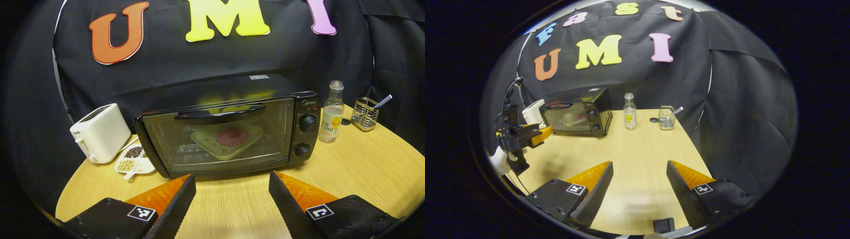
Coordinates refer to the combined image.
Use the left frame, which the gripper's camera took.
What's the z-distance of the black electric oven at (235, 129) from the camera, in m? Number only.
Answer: 0.243
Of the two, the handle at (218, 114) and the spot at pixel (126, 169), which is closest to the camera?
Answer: handle at (218, 114)
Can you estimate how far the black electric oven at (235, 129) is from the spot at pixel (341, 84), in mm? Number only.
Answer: 279
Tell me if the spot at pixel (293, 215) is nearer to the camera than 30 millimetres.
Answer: No
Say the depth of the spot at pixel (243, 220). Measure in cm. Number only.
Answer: 20.2
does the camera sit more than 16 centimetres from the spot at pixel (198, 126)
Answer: Yes
